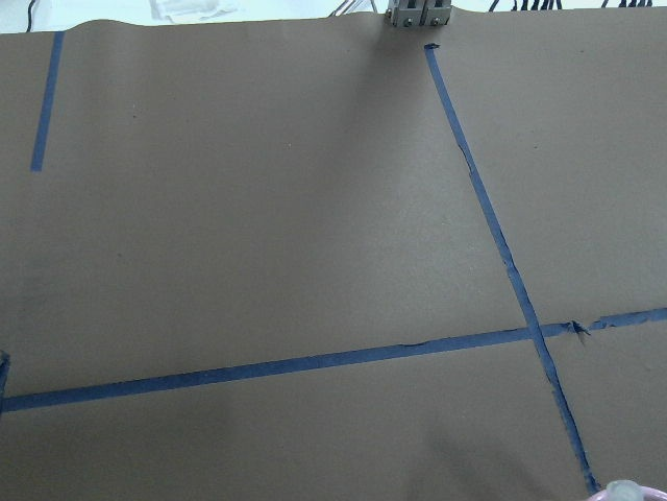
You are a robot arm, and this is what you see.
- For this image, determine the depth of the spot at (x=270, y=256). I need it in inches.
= 15.9
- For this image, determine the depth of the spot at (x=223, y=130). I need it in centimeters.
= 46.7
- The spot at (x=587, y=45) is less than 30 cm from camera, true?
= No.
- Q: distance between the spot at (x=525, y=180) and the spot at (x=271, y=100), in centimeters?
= 26.2
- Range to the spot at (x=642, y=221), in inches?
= 17.7
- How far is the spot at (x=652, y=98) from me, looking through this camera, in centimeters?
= 53.3
